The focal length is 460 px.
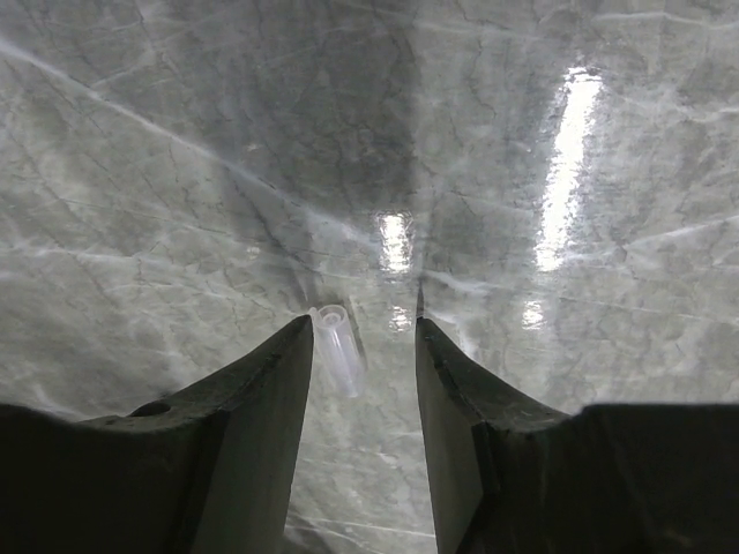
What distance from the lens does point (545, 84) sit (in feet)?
0.330

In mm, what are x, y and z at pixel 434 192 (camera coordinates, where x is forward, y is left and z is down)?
(121, -15, -22)

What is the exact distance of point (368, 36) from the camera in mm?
96

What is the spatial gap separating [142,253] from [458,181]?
0.326 feet

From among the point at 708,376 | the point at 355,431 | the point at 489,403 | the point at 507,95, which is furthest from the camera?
the point at 355,431

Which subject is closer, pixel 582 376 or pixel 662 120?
pixel 662 120

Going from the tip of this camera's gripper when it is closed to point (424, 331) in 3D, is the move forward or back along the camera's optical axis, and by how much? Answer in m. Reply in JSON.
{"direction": "back", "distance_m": 0.018}

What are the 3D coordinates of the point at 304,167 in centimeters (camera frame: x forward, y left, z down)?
(11.8, 1.9, -2.8)

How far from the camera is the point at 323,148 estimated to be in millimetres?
114

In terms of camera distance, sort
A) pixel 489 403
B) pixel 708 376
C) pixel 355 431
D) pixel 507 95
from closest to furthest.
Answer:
pixel 489 403 < pixel 507 95 < pixel 708 376 < pixel 355 431

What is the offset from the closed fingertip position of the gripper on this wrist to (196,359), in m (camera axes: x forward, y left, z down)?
(0.028, 0.066, 0.015)

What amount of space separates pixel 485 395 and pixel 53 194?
0.423 ft

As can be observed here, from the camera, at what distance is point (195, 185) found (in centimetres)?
12.4

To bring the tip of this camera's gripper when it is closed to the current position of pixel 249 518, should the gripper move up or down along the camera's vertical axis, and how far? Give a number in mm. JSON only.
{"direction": "down", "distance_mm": 26}

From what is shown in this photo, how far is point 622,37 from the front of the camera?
0.093 m

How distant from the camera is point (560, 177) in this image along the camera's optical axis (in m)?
0.116

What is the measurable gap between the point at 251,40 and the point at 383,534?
0.300 metres

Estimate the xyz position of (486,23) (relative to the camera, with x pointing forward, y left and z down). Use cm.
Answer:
(9.3, -2.2, -5.2)

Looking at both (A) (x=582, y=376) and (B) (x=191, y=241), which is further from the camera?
(A) (x=582, y=376)

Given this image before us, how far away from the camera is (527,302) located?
14.6 cm

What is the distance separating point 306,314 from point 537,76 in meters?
0.096

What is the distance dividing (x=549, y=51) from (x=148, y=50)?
0.088 m

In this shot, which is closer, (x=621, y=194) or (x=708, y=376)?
(x=621, y=194)

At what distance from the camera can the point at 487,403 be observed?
81 mm

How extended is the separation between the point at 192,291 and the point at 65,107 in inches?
2.52

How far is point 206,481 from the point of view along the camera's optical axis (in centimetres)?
6.2

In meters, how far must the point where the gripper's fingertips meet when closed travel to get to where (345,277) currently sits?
0.019
